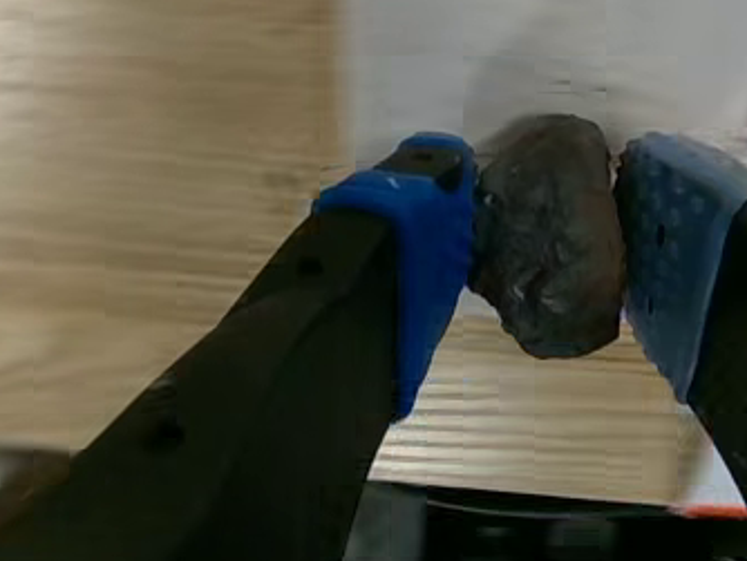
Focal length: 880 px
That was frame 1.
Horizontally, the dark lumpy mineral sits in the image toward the right.
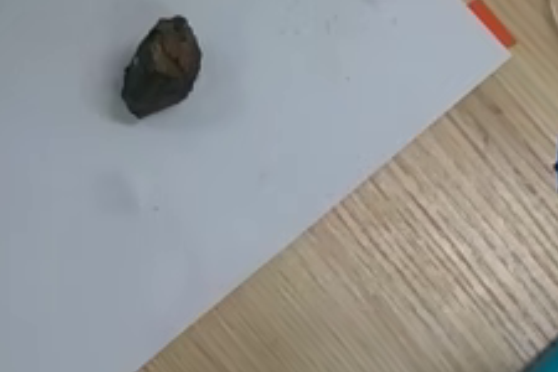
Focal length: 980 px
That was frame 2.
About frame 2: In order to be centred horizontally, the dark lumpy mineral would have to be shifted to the right.
